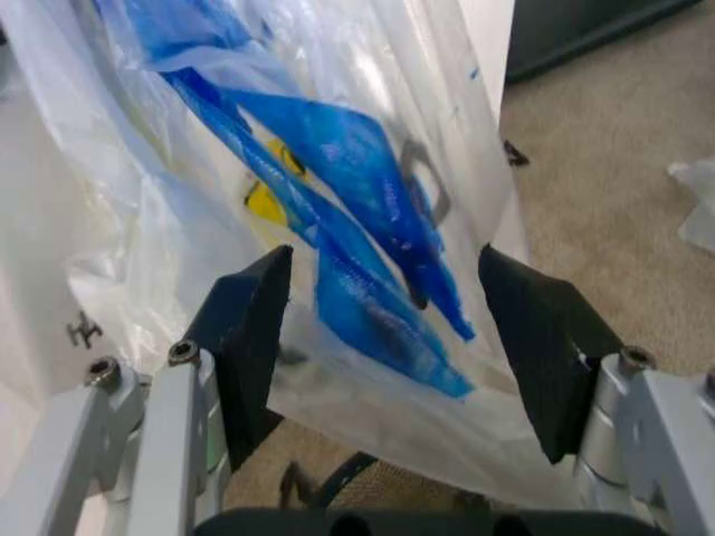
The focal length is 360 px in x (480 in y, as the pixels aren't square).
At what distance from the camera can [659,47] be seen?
2.855 ft

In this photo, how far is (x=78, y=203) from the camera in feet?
0.722

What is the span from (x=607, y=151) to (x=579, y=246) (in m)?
0.219

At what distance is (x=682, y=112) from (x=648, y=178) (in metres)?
0.191

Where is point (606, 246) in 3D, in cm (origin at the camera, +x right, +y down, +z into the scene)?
(41.0, -2.9, 59.5)

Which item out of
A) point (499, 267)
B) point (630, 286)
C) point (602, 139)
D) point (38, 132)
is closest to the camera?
point (499, 267)

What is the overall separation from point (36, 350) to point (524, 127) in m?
0.848

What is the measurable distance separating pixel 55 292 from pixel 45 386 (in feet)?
0.166

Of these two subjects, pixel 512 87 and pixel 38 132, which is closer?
pixel 38 132

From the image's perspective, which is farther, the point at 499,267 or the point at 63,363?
the point at 63,363

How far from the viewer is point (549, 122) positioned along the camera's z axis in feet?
2.589

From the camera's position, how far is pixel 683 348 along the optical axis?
0.486 meters

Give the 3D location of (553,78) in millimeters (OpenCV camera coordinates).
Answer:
(475, -345, 872)

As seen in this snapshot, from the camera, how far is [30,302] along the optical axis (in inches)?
8.59

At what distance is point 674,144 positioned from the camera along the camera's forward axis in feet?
2.270

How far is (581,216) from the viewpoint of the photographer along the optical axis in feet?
2.092

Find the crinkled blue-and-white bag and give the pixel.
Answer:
[334, 201]

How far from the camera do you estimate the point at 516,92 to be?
2.840 feet
